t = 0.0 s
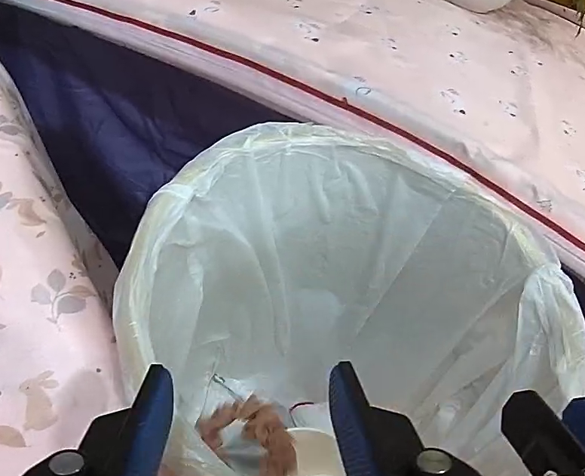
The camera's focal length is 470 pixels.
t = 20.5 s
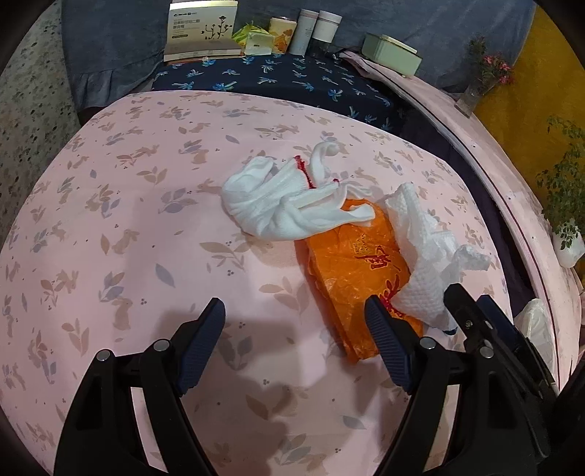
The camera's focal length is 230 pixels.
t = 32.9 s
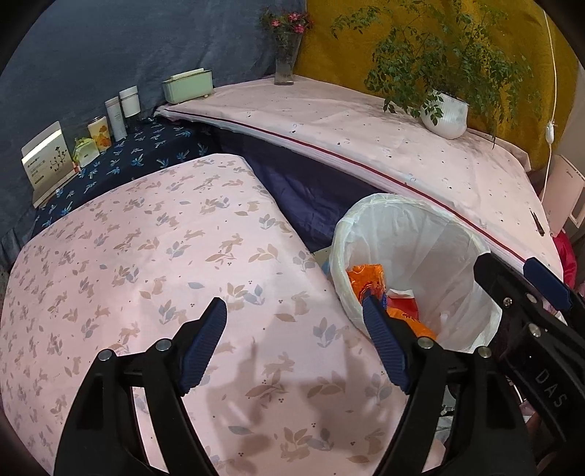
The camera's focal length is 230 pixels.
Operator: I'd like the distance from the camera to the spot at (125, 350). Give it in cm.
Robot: 16.3 centimeters.
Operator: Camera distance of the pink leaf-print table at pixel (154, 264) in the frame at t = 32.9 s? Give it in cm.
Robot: 24.0 centimeters.
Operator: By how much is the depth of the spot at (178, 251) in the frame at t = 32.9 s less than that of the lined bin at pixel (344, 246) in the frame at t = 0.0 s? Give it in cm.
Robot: 9.6 centimeters.
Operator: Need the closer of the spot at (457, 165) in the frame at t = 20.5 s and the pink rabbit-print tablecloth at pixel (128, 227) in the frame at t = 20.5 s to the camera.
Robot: The pink rabbit-print tablecloth at pixel (128, 227) in the frame at t = 20.5 s.
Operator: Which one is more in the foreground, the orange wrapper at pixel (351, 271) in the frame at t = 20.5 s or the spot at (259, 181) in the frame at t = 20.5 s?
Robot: The orange wrapper at pixel (351, 271) in the frame at t = 20.5 s.
